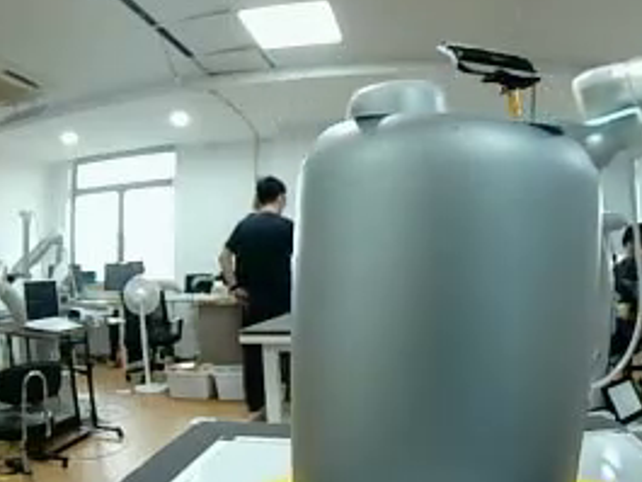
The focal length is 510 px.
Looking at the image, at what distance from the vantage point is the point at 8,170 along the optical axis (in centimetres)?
553.8

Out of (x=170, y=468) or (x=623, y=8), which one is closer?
(x=170, y=468)

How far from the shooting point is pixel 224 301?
4142 millimetres

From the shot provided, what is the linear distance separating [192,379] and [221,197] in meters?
2.454

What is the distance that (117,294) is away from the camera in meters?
5.660

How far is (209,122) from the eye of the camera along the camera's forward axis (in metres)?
5.206

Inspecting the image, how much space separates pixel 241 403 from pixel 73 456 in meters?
1.464

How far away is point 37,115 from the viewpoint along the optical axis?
436.5 centimetres

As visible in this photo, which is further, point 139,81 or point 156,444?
point 139,81

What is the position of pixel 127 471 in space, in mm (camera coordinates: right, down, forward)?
(-1074, 1146, 2366)

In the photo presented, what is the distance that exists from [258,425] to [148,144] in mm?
5659

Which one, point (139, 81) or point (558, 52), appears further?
point (139, 81)

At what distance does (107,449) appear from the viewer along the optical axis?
267.8 cm

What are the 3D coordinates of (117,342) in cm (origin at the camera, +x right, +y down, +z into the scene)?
(-240.8, 109.8, 556.1)

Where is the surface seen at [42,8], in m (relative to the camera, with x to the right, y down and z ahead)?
(-1.830, -1.470, 2.653)

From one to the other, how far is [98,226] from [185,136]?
1.609 metres

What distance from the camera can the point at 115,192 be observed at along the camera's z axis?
6028 mm

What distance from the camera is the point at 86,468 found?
2.376m

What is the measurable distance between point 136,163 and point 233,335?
118.20 inches

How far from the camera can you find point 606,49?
3.280m

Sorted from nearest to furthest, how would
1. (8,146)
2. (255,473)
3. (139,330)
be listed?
1. (255,473)
2. (139,330)
3. (8,146)

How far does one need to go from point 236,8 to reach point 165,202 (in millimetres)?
3240

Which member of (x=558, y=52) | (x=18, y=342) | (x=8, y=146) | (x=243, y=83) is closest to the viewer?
(x=18, y=342)
